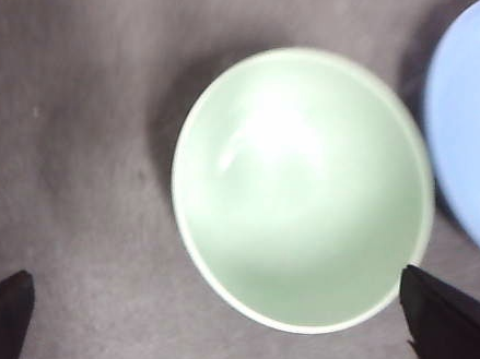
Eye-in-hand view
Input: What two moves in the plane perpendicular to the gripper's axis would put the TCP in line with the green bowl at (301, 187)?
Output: right by 4.7cm and down by 4.4cm
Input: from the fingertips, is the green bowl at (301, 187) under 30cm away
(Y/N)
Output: Y
